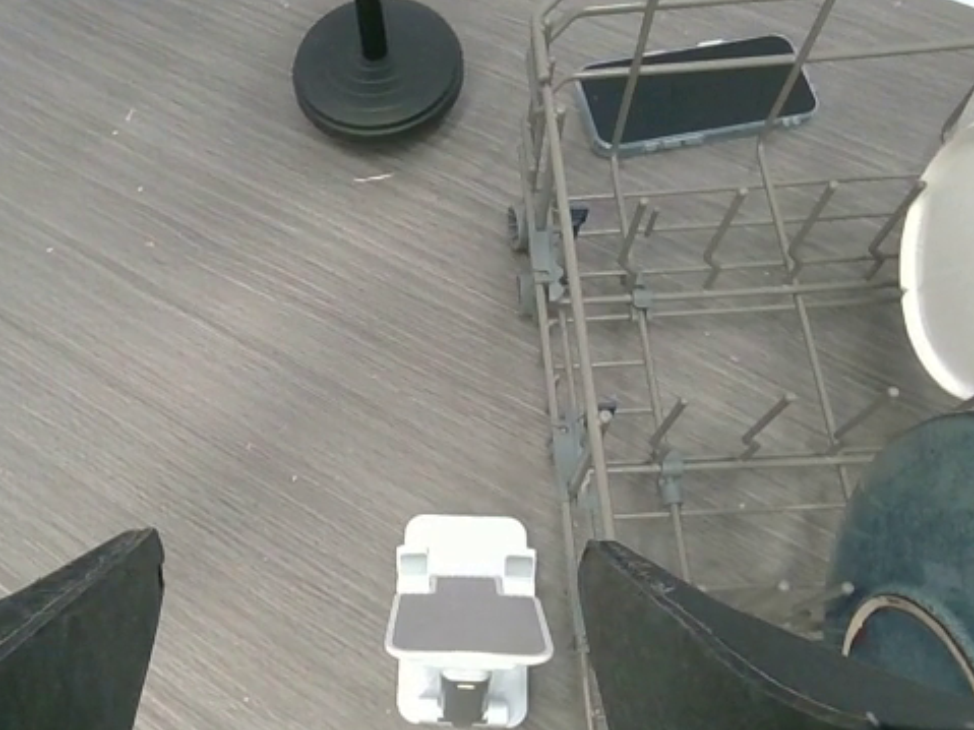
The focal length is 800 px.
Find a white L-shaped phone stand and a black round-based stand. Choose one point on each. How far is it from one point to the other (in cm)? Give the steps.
White L-shaped phone stand: pixel (466, 627), depth ≈ 32.4 cm
Black round-based stand: pixel (381, 64), depth ≈ 52.2 cm
Offset across the image ≈ 33.2 cm
Depth offset = 52.2 - 32.4 = 19.8 cm
Distance = √(offset across the image² + depth offset²) = √(33.2² + 19.8²) = 38.7 cm
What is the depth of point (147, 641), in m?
0.145
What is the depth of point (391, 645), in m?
0.306
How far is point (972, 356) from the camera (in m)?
0.343
